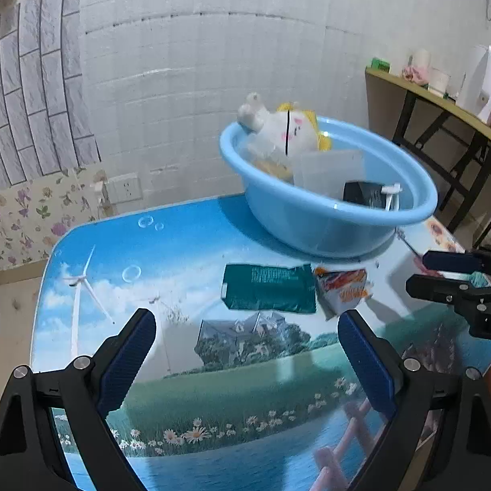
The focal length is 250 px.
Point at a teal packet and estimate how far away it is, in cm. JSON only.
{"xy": [249, 287], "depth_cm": 22.0}
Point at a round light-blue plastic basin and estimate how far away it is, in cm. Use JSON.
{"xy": [314, 223], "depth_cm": 20.5}
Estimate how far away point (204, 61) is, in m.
0.517
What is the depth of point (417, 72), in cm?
51.2
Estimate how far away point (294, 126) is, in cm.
27.2
